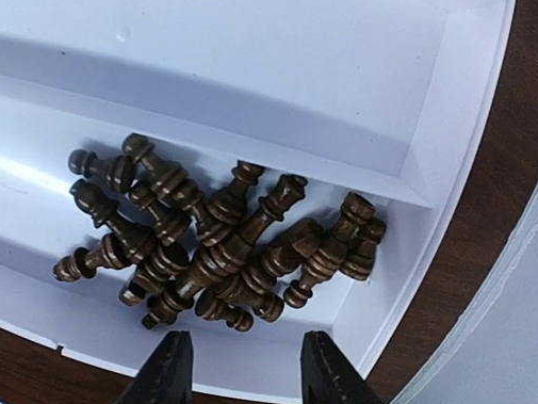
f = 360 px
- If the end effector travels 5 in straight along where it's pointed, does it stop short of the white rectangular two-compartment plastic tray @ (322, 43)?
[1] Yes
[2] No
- [2]
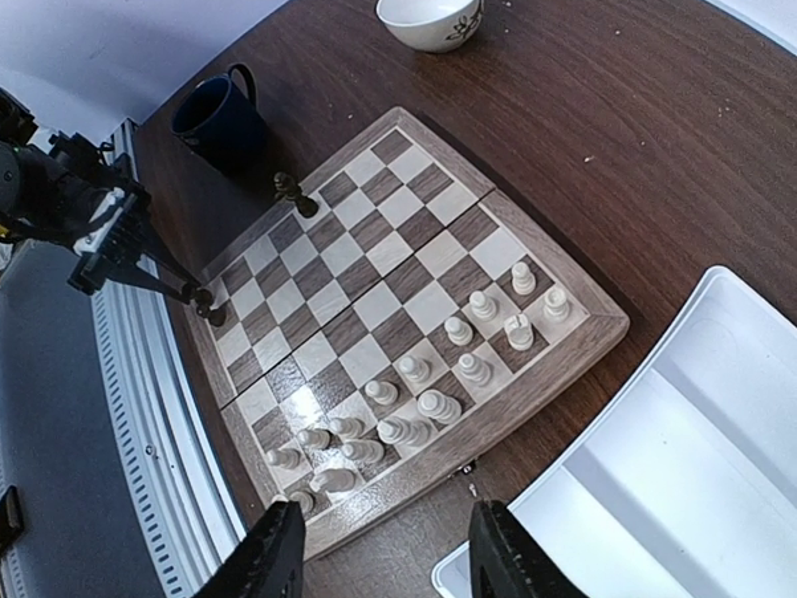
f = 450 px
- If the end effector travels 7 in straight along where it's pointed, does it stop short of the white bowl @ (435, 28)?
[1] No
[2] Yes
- [2]
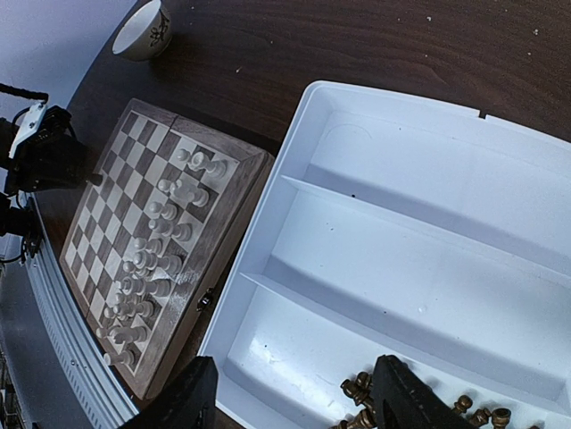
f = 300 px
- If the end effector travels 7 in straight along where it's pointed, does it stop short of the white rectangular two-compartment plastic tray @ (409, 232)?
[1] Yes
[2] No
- [2]
